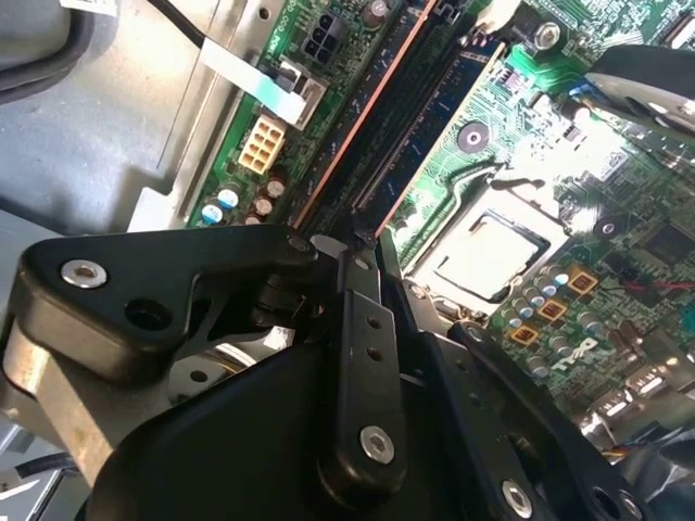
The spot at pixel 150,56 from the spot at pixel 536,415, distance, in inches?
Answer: 6.9 inches.
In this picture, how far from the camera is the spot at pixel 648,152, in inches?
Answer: 6.5 inches.
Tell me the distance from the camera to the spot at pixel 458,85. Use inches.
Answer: 5.2 inches.
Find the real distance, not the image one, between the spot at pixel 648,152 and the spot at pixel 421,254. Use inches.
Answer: 3.8 inches.
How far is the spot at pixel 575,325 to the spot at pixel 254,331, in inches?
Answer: 6.9 inches.
